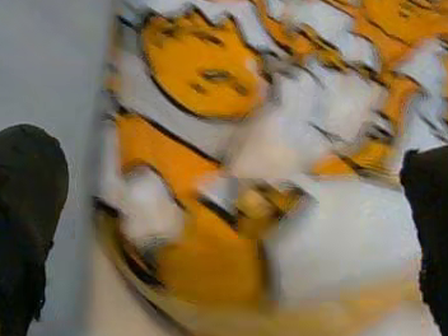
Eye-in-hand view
Looking at this photo, what's the depth of the orange blanket at column 298, row 41?
(A) 272mm (B) 477mm (C) 836mm
(B)
How distant is the point at column 152, row 8 from the orange blanket at column 298, row 41?
(A) 139mm (B) 267mm
(A)
Of the point at column 0, row 89 and the point at column 226, row 277, which lies nearer to the camera?
(A) the point at column 226, row 277 (B) the point at column 0, row 89
(B)
nearer the camera? the point at column 198, row 70 or the point at column 65, row 112
(A) the point at column 65, row 112 (B) the point at column 198, row 70
(A)
